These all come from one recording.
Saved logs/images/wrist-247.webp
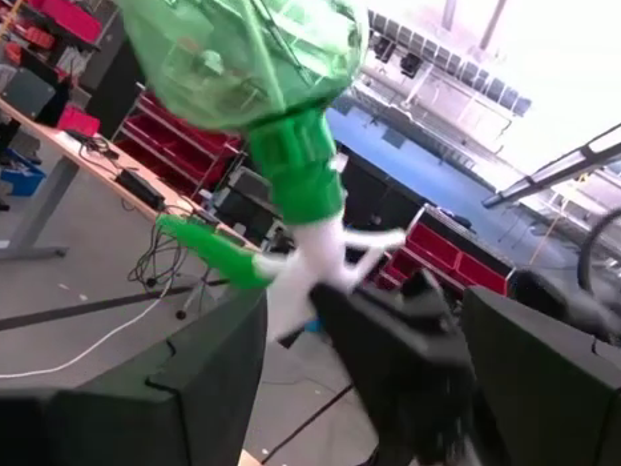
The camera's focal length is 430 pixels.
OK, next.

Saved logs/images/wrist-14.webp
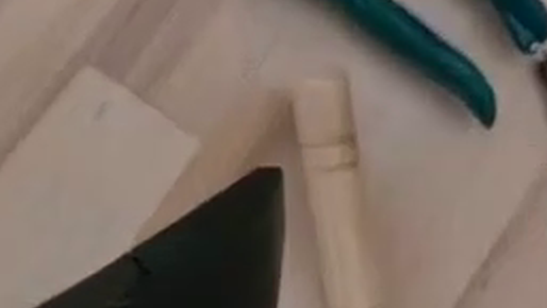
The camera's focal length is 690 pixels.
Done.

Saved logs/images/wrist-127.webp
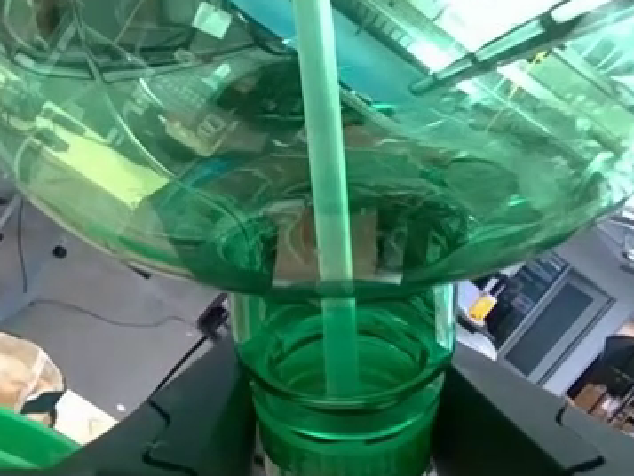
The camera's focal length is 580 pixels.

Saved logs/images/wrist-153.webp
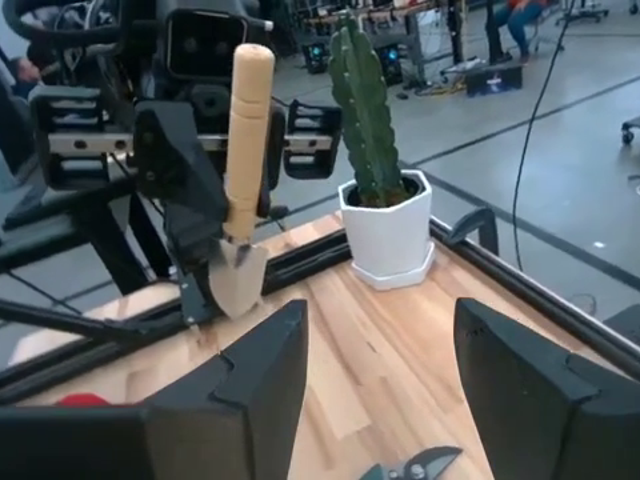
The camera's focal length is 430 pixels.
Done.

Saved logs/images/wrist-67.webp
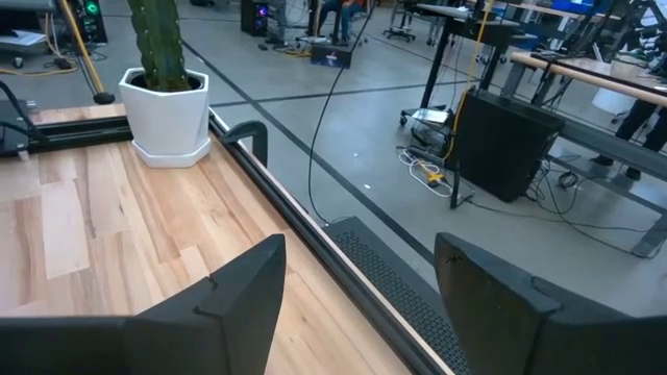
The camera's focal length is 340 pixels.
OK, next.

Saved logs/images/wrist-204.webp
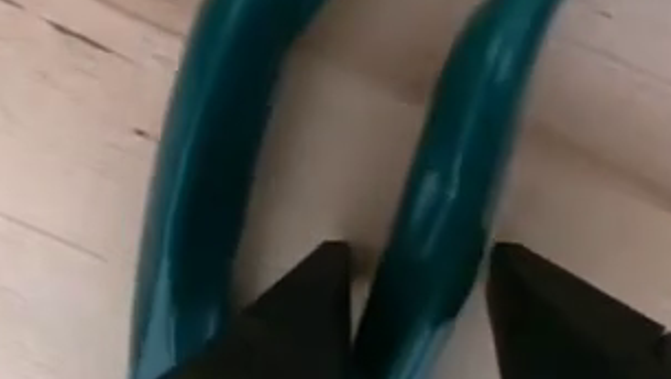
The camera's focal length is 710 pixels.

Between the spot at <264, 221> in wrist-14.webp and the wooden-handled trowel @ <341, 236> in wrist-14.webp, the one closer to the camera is the spot at <264, 221> in wrist-14.webp.
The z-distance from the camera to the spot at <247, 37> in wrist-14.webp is 212 millimeters.
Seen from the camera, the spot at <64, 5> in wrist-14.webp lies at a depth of 209 millimeters.
